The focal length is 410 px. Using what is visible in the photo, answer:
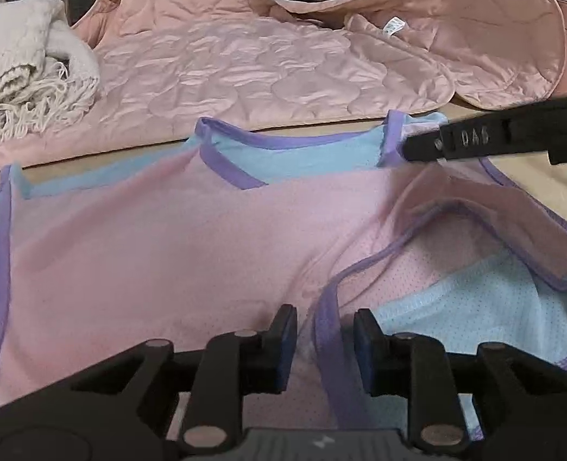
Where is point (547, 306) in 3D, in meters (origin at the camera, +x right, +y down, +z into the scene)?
(0.129, 0.039, 0.168)

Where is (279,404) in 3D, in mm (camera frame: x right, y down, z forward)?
(-2, 65, 144)

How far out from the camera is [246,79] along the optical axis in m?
0.417

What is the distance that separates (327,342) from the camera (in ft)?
0.528

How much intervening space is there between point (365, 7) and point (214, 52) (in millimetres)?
262

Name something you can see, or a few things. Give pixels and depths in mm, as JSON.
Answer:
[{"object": "quilted pink jacket", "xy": [245, 67], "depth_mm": 451}]

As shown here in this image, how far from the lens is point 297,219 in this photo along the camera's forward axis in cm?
22.0

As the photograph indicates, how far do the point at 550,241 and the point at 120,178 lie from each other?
27.3 cm

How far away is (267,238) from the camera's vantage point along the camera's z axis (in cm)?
21.2

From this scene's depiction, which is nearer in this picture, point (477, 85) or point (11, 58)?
point (11, 58)

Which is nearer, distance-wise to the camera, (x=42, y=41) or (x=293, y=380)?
(x=293, y=380)

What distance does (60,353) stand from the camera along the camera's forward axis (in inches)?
6.17

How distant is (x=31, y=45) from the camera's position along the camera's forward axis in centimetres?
33.3

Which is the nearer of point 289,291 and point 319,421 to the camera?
point 319,421

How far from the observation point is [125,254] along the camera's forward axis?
0.695 ft

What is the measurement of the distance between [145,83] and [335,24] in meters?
0.374

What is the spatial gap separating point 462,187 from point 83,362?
222mm

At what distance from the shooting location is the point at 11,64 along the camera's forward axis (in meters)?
0.313
